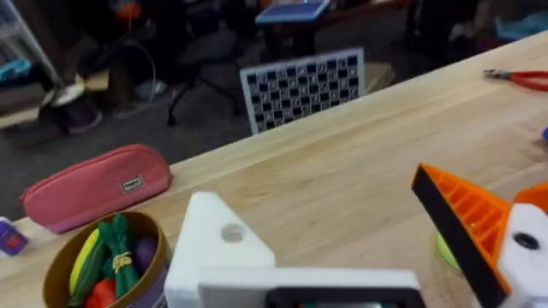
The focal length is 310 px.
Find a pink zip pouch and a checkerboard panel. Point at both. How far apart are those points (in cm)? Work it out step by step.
Pink zip pouch: at (95, 183), depth ~ 52.7 cm
Checkerboard panel: at (301, 85), depth ~ 160.4 cm
Gap in the image plane ~ 61.5 cm
Depth gap = 160.4 - 52.7 = 107.7 cm
Straight-line distance = sqrt(gap in the image plane**2 + depth gap**2) = sqrt(61.5**2 + 107.7**2) = 124.0 cm
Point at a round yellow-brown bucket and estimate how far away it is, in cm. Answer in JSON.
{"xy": [60, 278], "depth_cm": 37.6}
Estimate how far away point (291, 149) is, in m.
0.606
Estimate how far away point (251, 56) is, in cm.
302.9
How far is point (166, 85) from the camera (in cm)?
298.8
